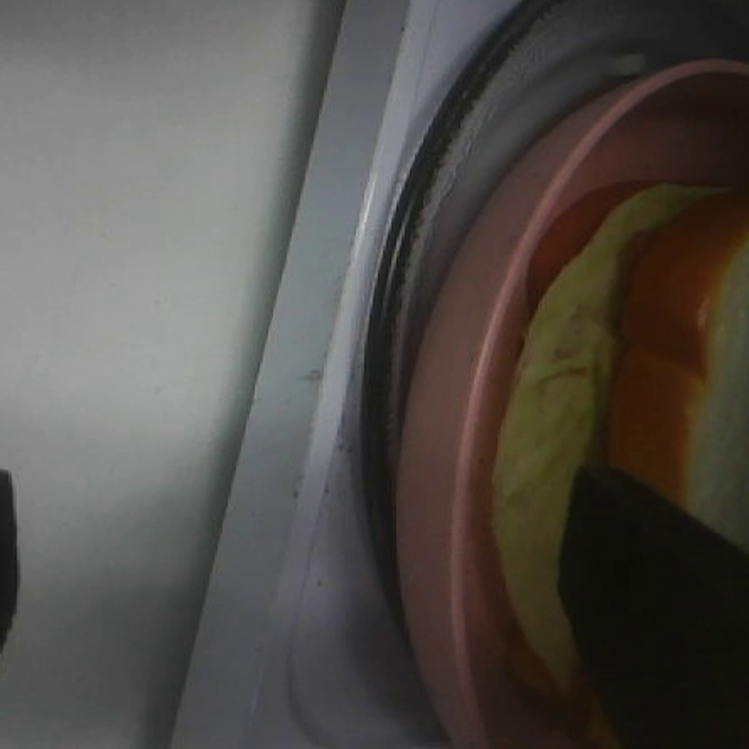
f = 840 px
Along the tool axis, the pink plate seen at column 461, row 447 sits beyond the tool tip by 50 millimeters.
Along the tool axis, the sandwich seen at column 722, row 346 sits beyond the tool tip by 76 millimeters.
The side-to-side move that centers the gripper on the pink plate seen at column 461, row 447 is 36 millimeters to the right.
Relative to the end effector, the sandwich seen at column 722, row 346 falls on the right.
